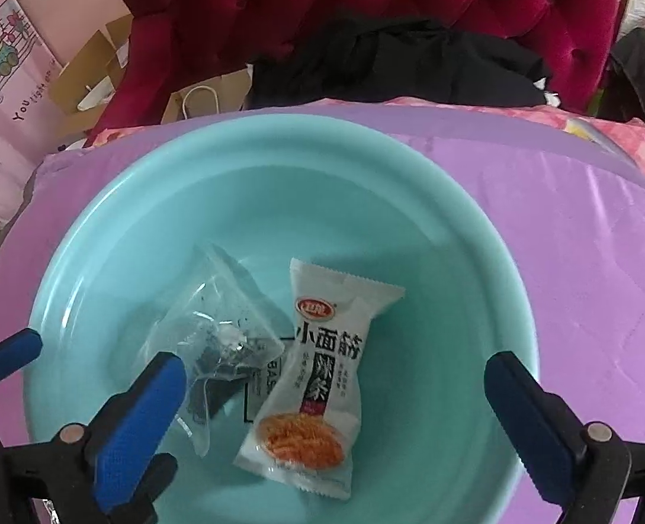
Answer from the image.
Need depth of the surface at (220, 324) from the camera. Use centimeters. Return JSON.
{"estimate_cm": 24.5}
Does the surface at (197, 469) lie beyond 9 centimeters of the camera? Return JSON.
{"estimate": true}
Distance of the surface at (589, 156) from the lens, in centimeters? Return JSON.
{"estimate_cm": 24.7}
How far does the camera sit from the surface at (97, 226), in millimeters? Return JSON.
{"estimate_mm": 198}
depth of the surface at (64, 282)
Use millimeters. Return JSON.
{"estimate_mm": 186}
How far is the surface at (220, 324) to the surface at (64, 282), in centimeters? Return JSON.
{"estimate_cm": 11.1}
